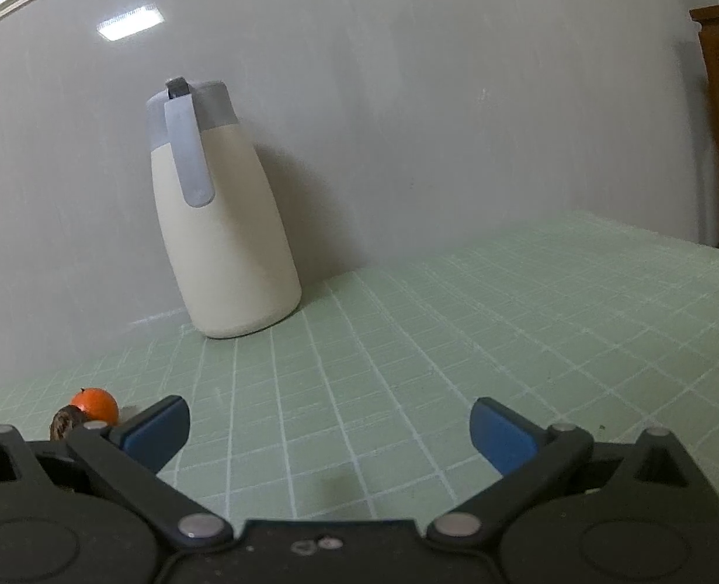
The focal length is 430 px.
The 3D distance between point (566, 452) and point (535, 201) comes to 57.9 centimetres.
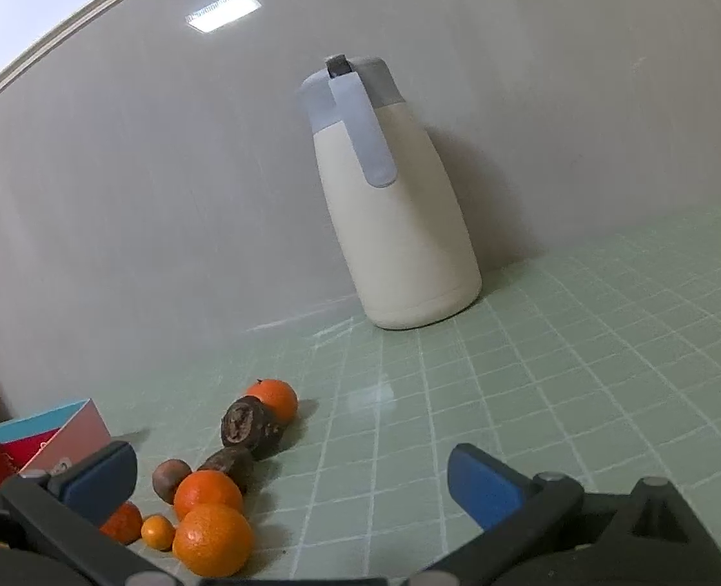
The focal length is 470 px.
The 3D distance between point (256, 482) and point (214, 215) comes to 38.4 centimetres.
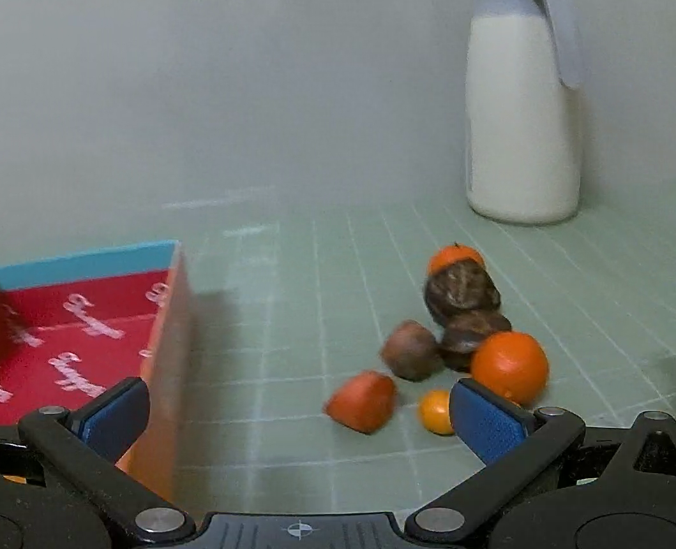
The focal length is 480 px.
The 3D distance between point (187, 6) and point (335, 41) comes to 17.6 centimetres.
